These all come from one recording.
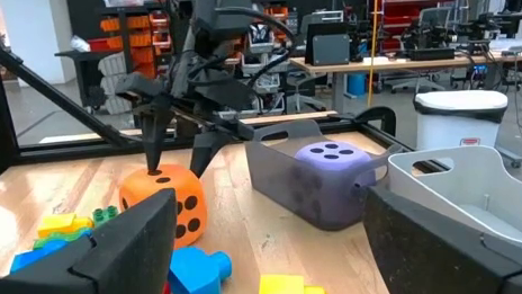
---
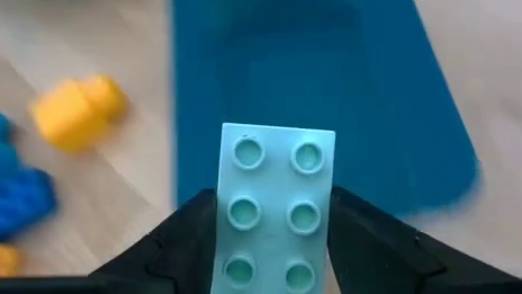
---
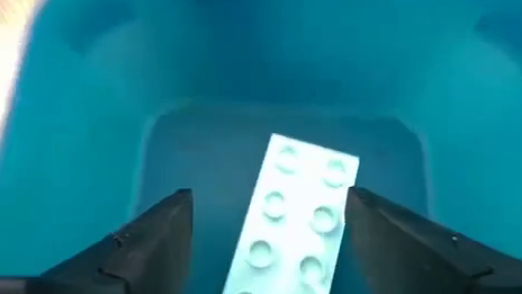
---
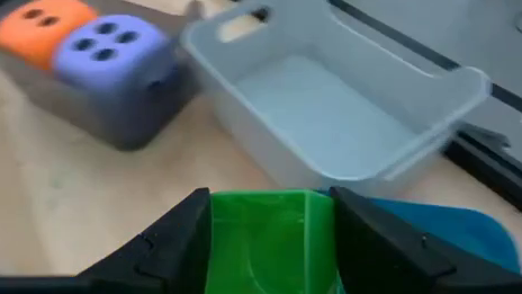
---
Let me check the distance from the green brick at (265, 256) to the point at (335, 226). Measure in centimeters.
2.0
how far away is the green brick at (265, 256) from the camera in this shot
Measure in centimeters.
9.4
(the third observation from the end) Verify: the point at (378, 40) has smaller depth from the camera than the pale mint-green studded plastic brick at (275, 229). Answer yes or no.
No
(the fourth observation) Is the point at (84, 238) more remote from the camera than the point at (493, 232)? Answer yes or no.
Yes
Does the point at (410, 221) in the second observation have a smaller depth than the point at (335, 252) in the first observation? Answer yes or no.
Yes
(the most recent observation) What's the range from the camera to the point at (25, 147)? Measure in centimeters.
33.0
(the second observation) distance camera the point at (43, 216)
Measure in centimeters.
24.1
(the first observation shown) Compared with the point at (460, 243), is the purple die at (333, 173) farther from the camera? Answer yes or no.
Yes
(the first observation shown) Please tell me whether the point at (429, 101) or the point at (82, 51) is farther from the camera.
point at (82, 51)
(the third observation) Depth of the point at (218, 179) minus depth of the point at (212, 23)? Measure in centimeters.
2.9
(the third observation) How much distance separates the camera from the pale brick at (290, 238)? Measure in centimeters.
12.0
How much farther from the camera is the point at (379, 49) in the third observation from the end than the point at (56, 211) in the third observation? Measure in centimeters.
15.2
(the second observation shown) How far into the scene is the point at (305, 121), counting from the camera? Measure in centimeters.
23.7
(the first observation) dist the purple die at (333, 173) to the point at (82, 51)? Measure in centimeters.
334.9
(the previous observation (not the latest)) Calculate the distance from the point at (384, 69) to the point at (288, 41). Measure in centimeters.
3.6
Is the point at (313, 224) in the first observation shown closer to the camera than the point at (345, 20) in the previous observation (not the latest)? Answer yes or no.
No
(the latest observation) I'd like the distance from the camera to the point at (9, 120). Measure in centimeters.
35.3
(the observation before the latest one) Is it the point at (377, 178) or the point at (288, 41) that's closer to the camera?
point at (288, 41)
